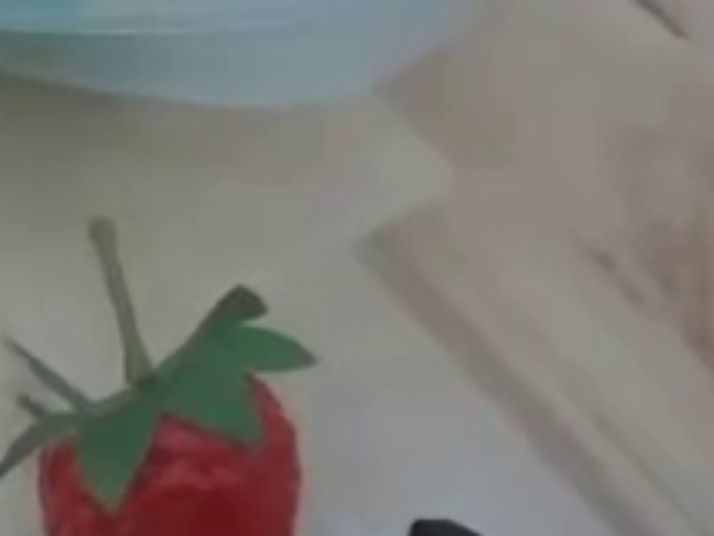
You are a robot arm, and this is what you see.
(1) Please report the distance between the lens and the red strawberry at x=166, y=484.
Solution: 11.4 cm
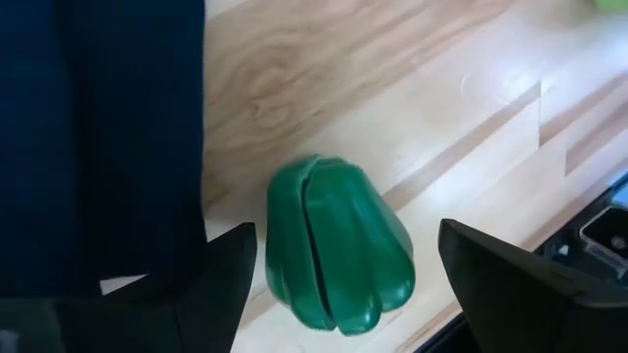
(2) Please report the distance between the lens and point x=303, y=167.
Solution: 10.0 cm
